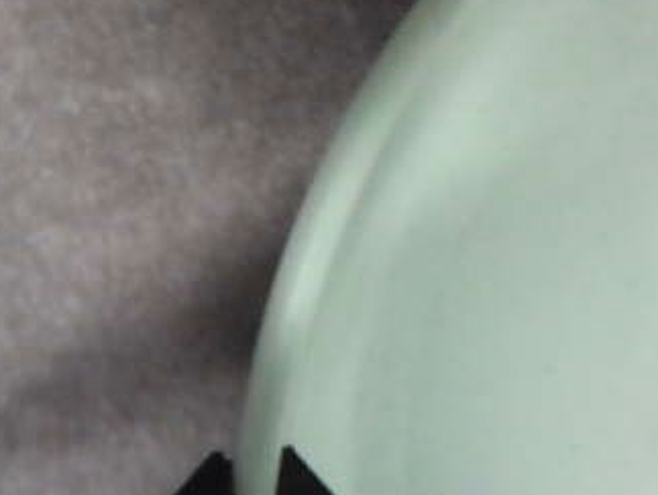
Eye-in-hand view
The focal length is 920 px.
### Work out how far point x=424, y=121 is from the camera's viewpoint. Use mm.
about 130 mm

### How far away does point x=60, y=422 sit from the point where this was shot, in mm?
about 152 mm

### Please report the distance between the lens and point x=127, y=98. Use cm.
about 14.1 cm

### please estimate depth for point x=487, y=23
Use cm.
about 13.0 cm

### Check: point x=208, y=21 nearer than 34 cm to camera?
yep

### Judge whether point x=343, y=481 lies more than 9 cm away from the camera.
yep

